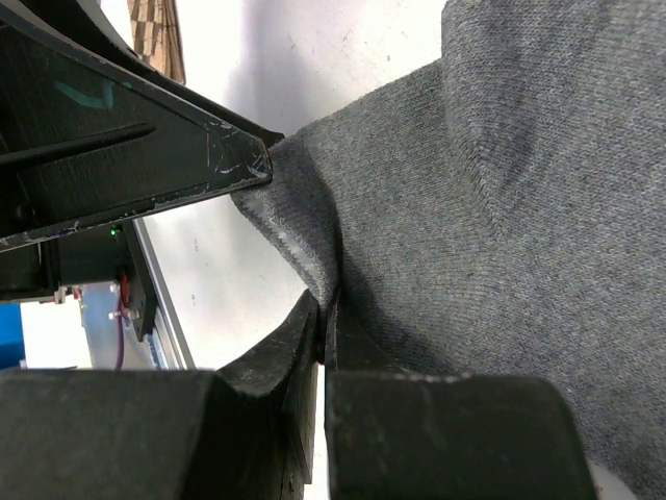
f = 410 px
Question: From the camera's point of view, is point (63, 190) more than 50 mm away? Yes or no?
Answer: Yes

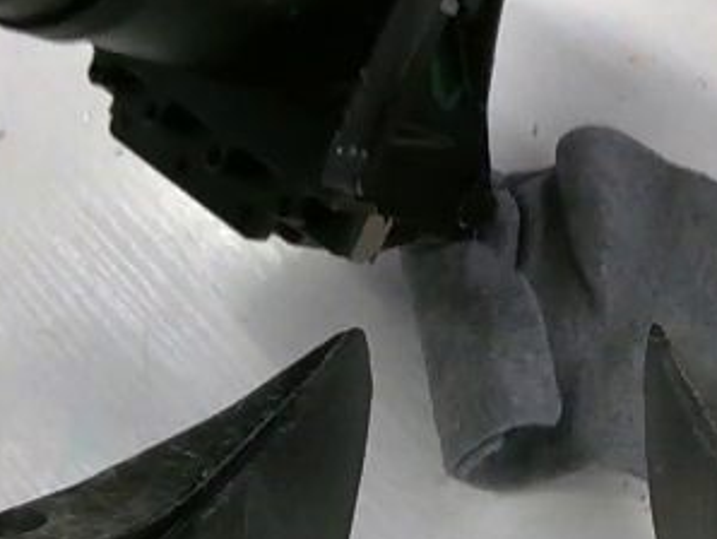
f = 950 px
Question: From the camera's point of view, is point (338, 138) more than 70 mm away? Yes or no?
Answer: Yes

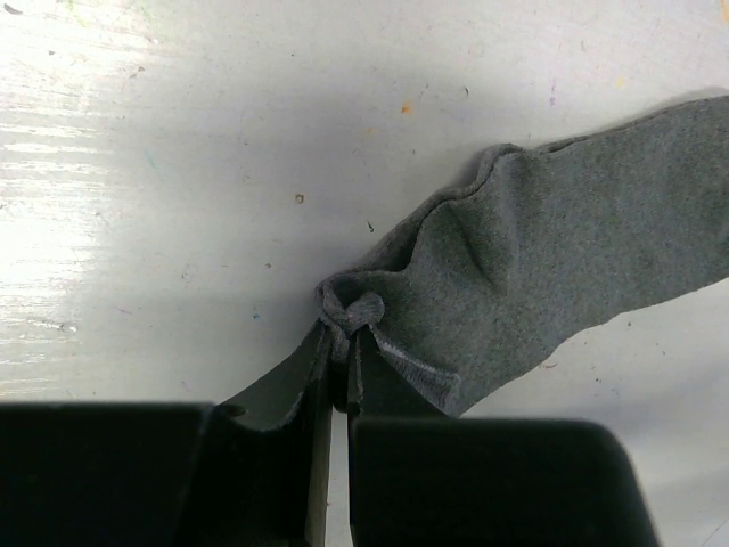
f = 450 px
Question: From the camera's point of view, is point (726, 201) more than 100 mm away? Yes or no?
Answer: Yes

